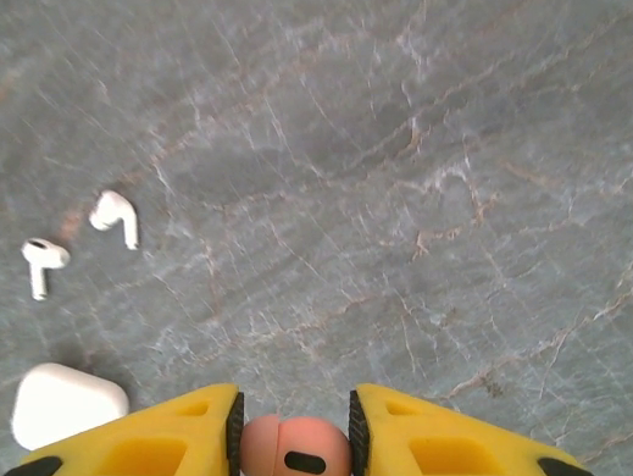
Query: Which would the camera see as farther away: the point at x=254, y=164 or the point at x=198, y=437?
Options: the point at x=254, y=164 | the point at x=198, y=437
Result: the point at x=254, y=164
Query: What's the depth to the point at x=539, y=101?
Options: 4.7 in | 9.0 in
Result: 9.0 in
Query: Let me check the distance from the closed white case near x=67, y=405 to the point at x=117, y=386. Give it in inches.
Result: 1.0 in
